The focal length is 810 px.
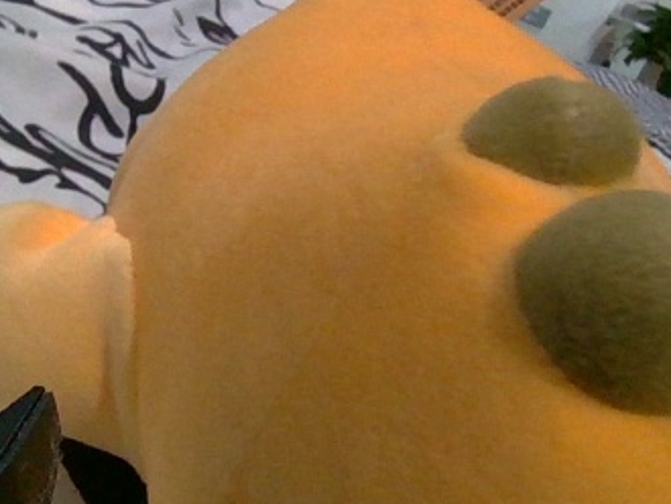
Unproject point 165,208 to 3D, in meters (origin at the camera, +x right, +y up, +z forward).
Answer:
(-0.028, 0.007, 0.134)

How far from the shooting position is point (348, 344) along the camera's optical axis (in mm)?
78

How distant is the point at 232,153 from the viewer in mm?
126

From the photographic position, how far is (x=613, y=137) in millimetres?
71

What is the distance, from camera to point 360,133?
9.9cm

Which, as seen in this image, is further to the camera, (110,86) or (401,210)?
(110,86)

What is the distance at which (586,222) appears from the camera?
0.214 feet

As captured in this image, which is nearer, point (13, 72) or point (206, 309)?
point (206, 309)

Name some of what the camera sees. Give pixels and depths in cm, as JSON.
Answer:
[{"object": "toy", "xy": [358, 332], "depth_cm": 7.8}]

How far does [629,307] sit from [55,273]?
11.1 cm

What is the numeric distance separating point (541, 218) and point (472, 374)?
15 mm

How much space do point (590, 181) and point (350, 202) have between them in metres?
0.026

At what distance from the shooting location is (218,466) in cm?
9.1

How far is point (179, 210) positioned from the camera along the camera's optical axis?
0.129 metres

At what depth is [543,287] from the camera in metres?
0.066

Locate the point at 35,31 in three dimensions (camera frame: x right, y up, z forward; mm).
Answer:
(-169, 124, 448)

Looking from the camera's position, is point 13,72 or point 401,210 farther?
point 13,72

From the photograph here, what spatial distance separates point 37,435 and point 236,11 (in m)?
0.680
